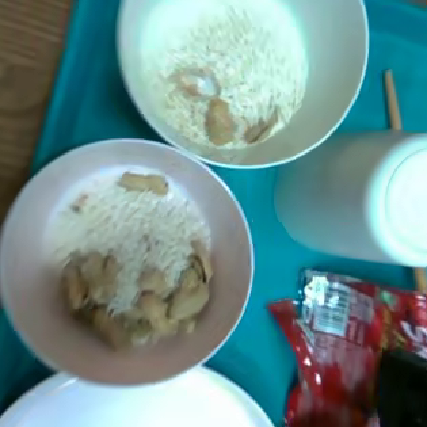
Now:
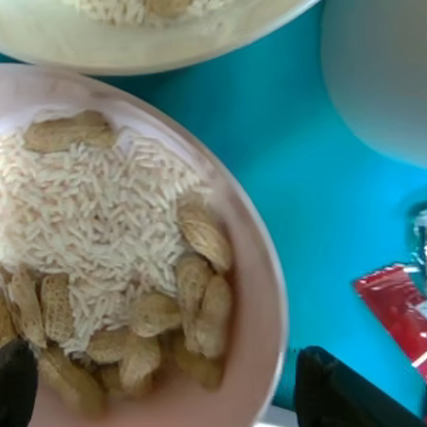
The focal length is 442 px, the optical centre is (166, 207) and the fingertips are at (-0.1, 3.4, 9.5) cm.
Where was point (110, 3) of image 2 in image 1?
[190, 130]
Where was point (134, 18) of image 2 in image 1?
[199, 141]
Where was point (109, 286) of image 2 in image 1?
[143, 275]
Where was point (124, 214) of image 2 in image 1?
[161, 237]
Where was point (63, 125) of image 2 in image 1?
[143, 178]
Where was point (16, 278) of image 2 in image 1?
[90, 259]
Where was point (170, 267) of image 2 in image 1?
[180, 271]
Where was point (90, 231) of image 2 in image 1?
[141, 241]
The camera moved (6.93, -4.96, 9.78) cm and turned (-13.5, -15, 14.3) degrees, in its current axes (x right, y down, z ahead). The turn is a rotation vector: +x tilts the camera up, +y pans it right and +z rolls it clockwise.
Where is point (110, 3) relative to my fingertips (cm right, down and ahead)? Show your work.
In image 1: (190, 130)
Lens distortion: small
Without the rotation = (190, 130) rotated by (13.5, 15, -14.3) degrees = (279, -10)
Disparity in x = 279 - 110 = 169 px
Pixels from centre = 279 - 166 = 113 px
Depth = (focal length * move right - pixels from centre * move ahead) / disparity = (442 * 6.93 - 113 * 9.78) / 169 = (3063.06 - 1105.14) / 169 = 1957.92 / 169 = 11.6 cm
Right of the camera = (x - centre x) * depth / focal length = (110 - 166) * 11.6 / 442 = -1.5 cm
Down from the camera = (y - centre y) * depth / focal length = (3 - 207) * 11.6 / 442 = -5.4 cm
From the fingertips = (right, down, depth) - fingertips = (-1.5, -5.4, 11.6) - (-0.1, 3.4, 9.5) = (-1.4, -8.8, 2.1) cm
Would the fingertips close on that exact spot? no
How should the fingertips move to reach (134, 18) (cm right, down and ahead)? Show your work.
In image 1: (199, 141)
Lens distortion: small
Without the rotation = (199, 141) rotated by (13.5, 15, -14.3) degrees = (292, 0)
Disparity in x = 292 - 134 = 158 px
Pixels from centre = 292 - 166 = 126 px
Depth = (focal length * move right - pixels from centre * move ahead) / disparity = (442 * 6.93 - 126 * 9.78) / 158 = (3063.06 - 1232.28) / 158 = 1830.78 / 158 = 11.6 cm
Right of the camera = (x - centre x) * depth / focal length = (134 - 166) * 11.6 / 442 = -0.8 cm
Down from the camera = (y - centre y) * depth / focal length = (18 - 207) * 11.6 / 442 = -5.0 cm
From the fingertips = (right, down, depth) - fingertips = (-0.8, -5.0, 11.6) - (-0.1, 3.4, 9.5) = (-0.7, -8.4, 2.1) cm
Would the fingertips close on that exact spot? no
